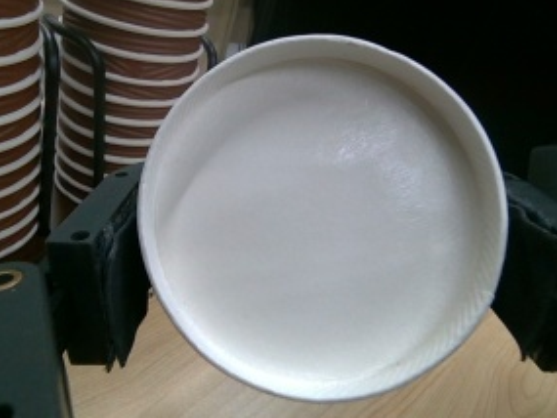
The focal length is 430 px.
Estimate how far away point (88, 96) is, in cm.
24.8
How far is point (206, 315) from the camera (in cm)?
8.4
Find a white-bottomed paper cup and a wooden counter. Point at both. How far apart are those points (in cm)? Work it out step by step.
White-bottomed paper cup: at (323, 213), depth: about 8.9 cm
Wooden counter: at (172, 389), depth: about 21.6 cm
Gap in the image plane: about 11.5 cm
Depth gap = 21.6 - 8.9 = 12.7 cm
Straight-line distance = sqrt(gap in the image plane^2 + depth gap^2) = sqrt(11.5^2 + 12.7^2) = 17.1 cm
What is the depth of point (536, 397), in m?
0.27
